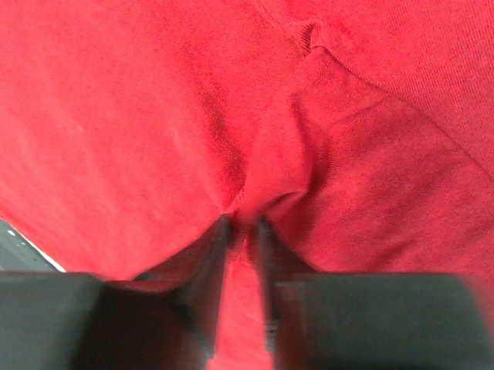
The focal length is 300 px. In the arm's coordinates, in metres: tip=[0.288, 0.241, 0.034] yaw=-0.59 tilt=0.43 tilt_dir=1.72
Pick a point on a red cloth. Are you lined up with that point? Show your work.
Red cloth: pixel (336, 117)
Where the gripper would land: (242, 220)
Gap right in the image ≈ 0.037 m
Gap up in the image ≈ 0.054 m
Image right, in the arm's axes = (cos(yaw), sin(yaw)) = (cos(-0.59), sin(-0.59)) = (0.831, -0.556)
Image up, in the arm's axes = (-sin(yaw), cos(yaw)) = (0.556, 0.831)
Move = gap right * image right + gap up * image up = 0.037 * (0.831, -0.556) + 0.054 * (0.556, 0.831) = (0.061, 0.024) m
New position = tip + move = (0.288, 0.241) + (0.061, 0.024) = (0.349, 0.265) m
Distance to move = sqrt(0.061^2 + 0.024^2) = 0.066 m
Lined up (within 0.02 m)? 0.066 >= 0.02, so no
